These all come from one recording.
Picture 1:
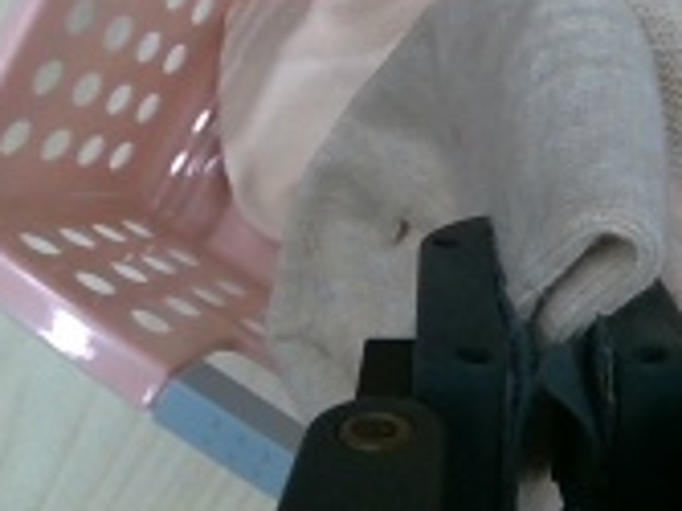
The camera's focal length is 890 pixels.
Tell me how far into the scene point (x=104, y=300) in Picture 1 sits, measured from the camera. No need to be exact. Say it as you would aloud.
nineteen centimetres

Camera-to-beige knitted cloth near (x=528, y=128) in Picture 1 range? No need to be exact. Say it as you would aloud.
ten centimetres

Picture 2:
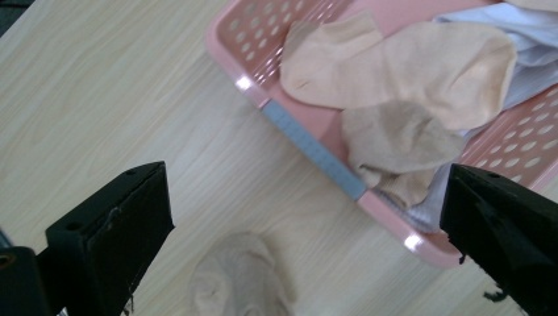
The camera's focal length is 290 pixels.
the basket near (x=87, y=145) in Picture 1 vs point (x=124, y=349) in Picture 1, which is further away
the basket near (x=87, y=145) in Picture 1

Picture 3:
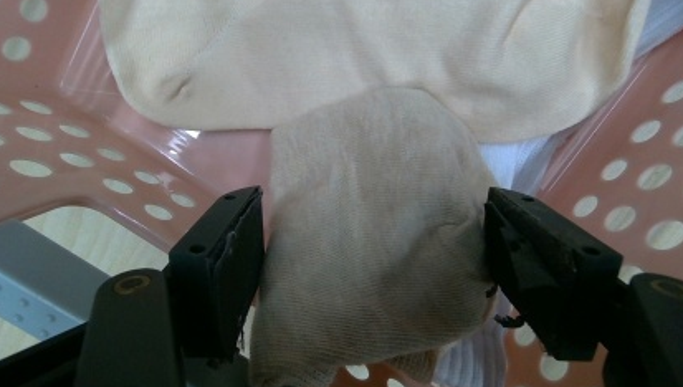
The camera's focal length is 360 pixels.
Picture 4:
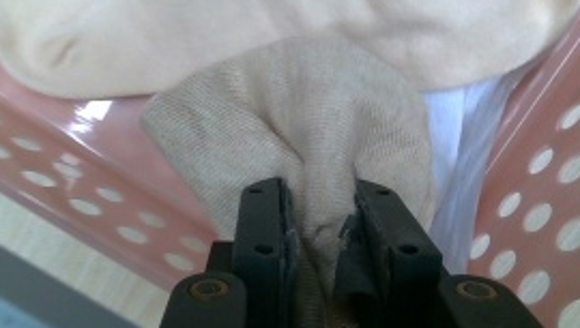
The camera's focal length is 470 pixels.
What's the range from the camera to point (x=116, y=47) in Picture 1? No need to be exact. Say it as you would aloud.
twenty-two centimetres

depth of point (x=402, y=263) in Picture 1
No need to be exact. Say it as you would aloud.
fifteen centimetres

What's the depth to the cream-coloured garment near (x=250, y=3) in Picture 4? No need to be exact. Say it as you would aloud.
fourteen centimetres

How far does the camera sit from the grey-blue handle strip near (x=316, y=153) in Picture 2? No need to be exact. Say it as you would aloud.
seventeen centimetres

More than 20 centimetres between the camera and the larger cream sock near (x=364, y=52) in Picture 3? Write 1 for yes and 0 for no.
0

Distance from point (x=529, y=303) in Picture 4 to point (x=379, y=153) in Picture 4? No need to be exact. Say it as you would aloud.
five centimetres

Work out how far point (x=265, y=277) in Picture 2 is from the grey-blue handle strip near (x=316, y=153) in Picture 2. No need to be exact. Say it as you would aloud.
twelve centimetres

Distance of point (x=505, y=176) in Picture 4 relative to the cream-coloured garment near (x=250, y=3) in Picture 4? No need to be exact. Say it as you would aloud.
nine centimetres

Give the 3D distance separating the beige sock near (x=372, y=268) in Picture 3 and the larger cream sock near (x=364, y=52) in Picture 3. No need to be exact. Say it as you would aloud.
eight centimetres

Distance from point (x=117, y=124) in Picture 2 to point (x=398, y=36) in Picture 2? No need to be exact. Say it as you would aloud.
twenty-seven centimetres

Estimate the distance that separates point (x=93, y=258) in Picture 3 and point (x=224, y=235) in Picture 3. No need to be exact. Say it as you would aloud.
thirteen centimetres

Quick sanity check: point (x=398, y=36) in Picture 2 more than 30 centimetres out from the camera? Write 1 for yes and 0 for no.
0

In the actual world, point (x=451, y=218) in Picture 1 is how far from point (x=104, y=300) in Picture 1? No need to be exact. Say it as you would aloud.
eight centimetres

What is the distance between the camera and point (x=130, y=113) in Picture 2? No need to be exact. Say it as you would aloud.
twenty-eight centimetres

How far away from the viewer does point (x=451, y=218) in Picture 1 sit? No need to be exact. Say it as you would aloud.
fifteen centimetres

